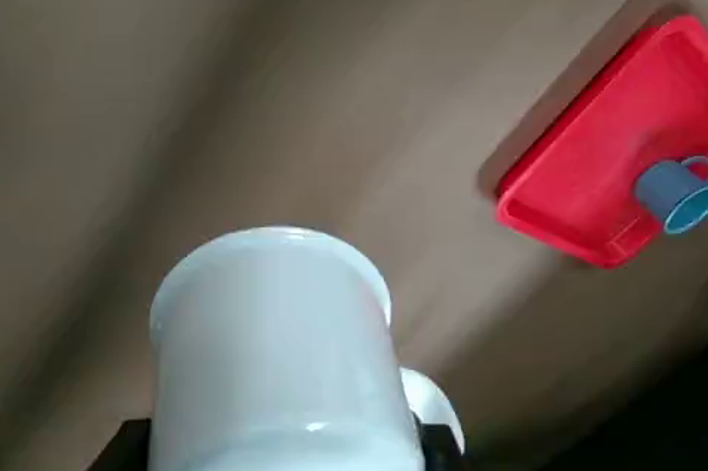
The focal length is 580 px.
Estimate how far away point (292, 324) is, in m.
0.133
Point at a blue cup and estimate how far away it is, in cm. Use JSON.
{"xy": [677, 196], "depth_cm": 69.9}
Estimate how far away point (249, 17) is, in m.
0.411
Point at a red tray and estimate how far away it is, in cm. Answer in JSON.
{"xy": [670, 97], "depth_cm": 64.7}
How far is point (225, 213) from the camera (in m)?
0.525
